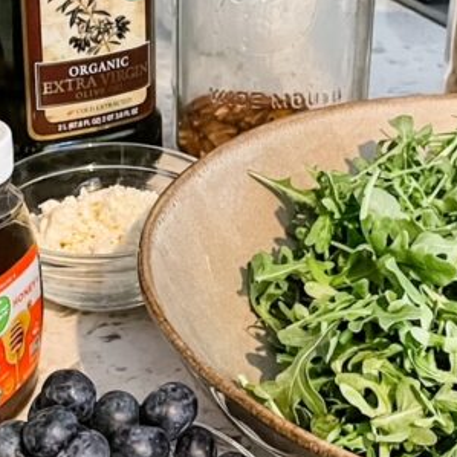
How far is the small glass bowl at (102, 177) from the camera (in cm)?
72.9
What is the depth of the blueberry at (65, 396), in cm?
50.7
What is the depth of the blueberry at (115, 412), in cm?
49.9
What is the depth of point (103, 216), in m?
0.70
